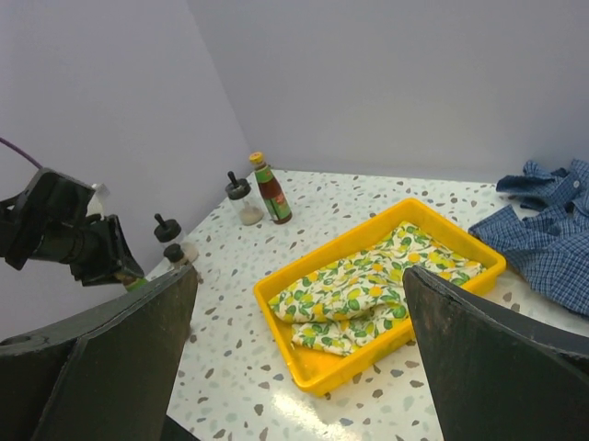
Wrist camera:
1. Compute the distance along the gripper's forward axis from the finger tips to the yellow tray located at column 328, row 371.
85mm
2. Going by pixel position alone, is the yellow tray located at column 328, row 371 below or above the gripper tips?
Below
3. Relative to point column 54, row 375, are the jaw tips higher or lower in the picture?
Higher
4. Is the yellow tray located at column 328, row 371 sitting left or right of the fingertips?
Right
